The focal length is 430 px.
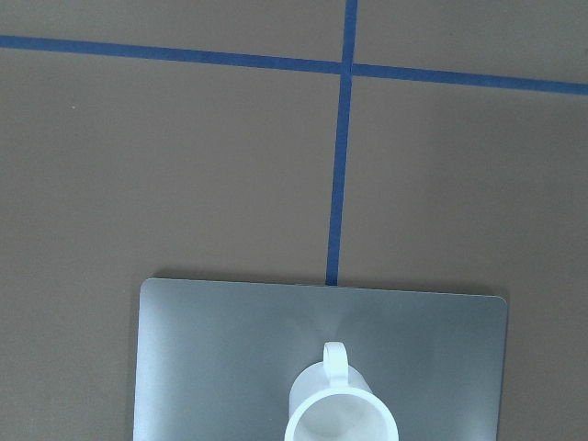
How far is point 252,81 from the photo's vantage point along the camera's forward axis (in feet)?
1.165

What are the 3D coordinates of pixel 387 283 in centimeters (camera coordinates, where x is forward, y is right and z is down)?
(36.7, 8.0, 5.3)

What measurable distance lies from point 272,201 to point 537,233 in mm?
232

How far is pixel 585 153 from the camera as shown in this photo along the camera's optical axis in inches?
14.52

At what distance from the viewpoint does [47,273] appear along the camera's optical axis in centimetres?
35.5

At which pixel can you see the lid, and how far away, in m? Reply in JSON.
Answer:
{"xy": [211, 359], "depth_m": 0.351}

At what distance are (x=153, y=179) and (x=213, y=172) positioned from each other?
0.164 ft

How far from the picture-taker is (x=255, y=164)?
14.11 inches

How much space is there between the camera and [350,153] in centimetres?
36.1

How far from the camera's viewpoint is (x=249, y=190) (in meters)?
0.359

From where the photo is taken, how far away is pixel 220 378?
0.351 metres

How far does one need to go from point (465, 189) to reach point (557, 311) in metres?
0.136

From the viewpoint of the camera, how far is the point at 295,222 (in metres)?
0.362

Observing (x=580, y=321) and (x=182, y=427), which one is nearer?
(x=182, y=427)

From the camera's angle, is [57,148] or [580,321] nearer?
[57,148]

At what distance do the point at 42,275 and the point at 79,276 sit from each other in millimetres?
30

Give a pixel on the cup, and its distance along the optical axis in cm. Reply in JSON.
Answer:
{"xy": [343, 419], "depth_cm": 33.8}

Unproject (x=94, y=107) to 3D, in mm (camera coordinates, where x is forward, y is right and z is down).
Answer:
(351, -165, -94)
